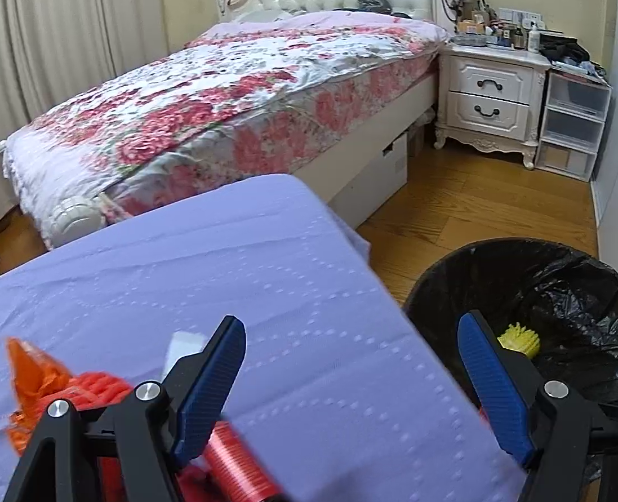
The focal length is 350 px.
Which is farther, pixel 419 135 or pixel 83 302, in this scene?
pixel 419 135

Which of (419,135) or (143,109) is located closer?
(143,109)

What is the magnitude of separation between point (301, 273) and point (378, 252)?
961 millimetres

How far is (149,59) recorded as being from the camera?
2456mm

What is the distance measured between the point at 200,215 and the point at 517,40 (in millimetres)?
1785

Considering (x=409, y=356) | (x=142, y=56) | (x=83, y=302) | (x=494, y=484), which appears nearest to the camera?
(x=494, y=484)

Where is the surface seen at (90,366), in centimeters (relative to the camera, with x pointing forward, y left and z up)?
(20.5, 16.1, -8.5)

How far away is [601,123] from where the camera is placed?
1.075 meters

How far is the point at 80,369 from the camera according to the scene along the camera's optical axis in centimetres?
20.3

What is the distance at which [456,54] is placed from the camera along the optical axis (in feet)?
4.252

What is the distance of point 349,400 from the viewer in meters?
0.167

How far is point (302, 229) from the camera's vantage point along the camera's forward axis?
0.283m

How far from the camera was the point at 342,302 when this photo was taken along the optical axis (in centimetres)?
21.8

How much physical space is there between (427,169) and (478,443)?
60.85 inches

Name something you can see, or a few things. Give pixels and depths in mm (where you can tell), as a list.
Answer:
- orange wrapper [34, 380]
- lilac-covered table [290, 281]: 239 mm
- red cylinder [242, 470]: 130 mm

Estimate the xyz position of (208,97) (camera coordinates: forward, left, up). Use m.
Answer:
(0.661, 0.221, 0.320)

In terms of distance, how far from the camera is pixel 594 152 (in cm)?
117.6

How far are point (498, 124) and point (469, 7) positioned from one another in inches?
28.66
